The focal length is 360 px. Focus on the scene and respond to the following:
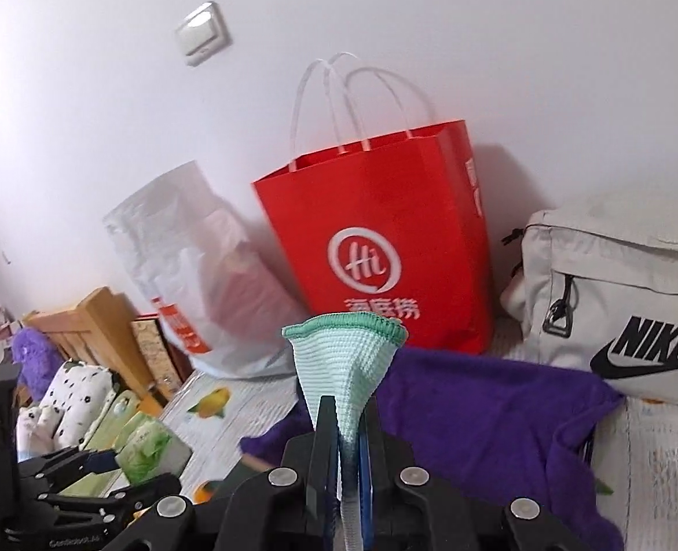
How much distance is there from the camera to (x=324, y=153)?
46.9 centimetres

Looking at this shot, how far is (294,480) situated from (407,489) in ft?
0.09

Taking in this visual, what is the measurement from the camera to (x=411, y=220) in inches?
13.35

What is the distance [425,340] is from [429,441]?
0.12m

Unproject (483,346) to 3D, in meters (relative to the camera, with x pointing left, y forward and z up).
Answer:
(-0.173, 0.394, -0.082)

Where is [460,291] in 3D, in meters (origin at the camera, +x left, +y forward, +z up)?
(-0.126, 0.357, -0.015)

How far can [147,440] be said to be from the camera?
215 mm

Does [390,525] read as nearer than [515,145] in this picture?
Yes

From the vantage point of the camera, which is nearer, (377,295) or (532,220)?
(532,220)

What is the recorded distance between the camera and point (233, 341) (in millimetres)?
460

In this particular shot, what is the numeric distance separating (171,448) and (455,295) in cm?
30.2

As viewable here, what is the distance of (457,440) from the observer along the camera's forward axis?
32.1cm

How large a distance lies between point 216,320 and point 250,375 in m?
0.12

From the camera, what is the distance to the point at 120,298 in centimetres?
89.7

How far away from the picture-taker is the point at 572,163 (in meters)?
0.35

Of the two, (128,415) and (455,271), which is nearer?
(455,271)

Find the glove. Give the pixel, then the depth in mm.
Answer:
(343, 367), 120 mm

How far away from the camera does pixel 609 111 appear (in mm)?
298
